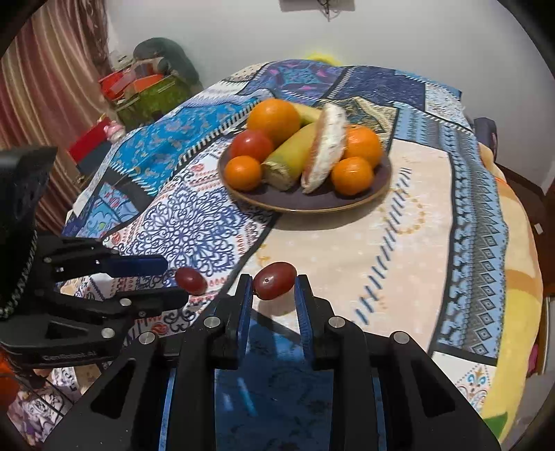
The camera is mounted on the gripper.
From the surface at (140, 196) to the patchwork cloth seen at (434, 215) it is 35.6 cm.
Of the two, the patchwork cloth seen at (434, 215) and the grape seen at (274, 280), the farther is the patchwork cloth.
The segment joining the surface at (245, 231) and the grape seen at (274, 280) has a length of 8.9 cm.
